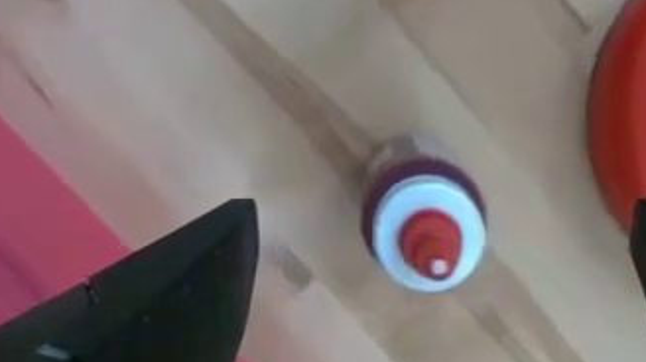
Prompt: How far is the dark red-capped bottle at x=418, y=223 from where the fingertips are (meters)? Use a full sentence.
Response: The Euclidean distance from the gripper fingertips to the dark red-capped bottle at x=418, y=223 is 0.045 m.

